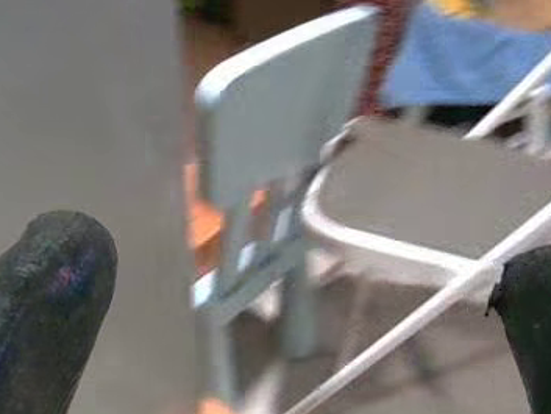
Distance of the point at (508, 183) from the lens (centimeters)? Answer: 94.3
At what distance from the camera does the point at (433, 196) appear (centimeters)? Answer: 89.7
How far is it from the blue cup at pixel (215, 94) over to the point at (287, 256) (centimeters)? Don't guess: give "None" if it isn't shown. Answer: None
